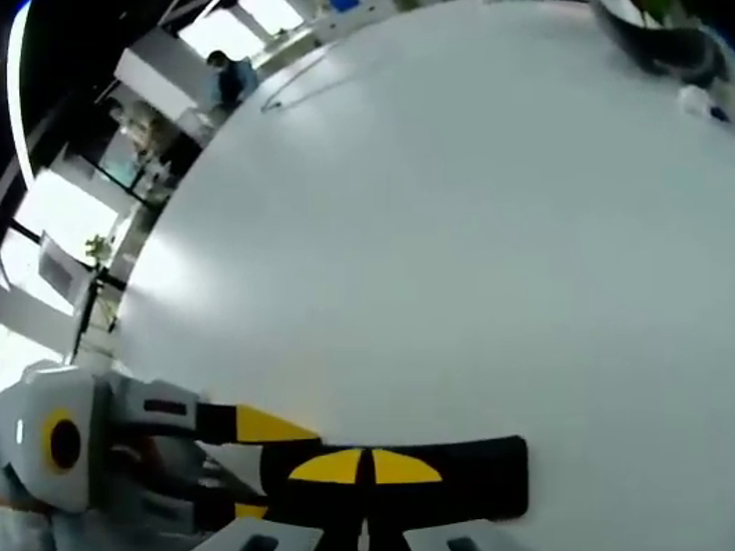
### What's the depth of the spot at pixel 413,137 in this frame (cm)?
About 24.5 cm from the camera.

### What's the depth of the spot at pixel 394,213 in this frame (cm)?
About 20.9 cm from the camera.

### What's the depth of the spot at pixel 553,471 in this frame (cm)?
About 8.7 cm from the camera.

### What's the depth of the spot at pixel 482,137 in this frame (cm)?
About 20.4 cm from the camera.

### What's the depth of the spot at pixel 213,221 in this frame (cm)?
About 40.3 cm from the camera.

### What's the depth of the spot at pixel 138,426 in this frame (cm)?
About 10.5 cm from the camera.

